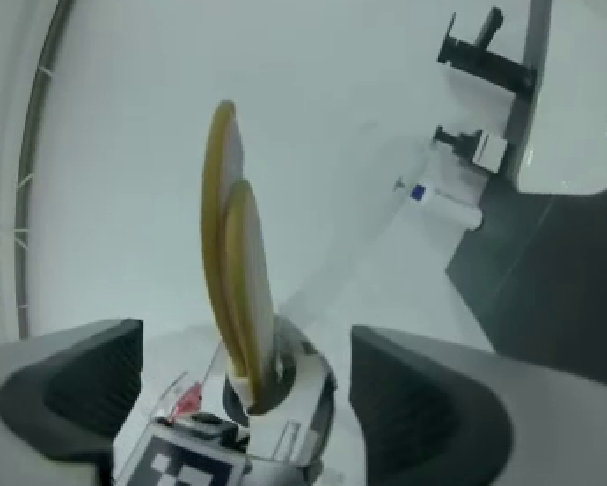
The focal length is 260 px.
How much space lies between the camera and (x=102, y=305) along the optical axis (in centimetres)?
94.7

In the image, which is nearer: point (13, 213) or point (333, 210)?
point (333, 210)

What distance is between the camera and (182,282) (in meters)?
0.767

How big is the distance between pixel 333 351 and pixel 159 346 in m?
0.472

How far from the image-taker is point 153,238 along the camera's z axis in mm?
772

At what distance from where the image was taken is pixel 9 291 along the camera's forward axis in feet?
3.837

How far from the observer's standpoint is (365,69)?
0.510 m

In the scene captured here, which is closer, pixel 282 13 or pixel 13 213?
pixel 282 13

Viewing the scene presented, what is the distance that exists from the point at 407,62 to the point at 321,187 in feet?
1.094

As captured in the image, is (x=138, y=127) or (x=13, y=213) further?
(x=13, y=213)

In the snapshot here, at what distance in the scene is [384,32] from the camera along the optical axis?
0.478 m

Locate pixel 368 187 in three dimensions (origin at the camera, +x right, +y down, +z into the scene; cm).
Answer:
(14.2, -11.5, 56.8)

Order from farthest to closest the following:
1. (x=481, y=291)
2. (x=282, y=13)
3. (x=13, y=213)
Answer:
(x=13, y=213), (x=282, y=13), (x=481, y=291)

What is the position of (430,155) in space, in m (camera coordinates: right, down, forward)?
(0.266, -0.168, 0.520)

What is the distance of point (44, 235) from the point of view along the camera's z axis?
1.060 m

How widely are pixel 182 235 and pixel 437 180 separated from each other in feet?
2.215

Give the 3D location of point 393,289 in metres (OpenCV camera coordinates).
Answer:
(0.198, 0.104, 0.598)

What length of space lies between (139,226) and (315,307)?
2.046 ft

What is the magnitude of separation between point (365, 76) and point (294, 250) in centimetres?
42.9

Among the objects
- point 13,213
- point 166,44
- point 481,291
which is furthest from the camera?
point 13,213

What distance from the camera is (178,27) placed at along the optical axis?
0.596 m

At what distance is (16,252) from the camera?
116.2cm

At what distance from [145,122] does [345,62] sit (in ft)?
2.123
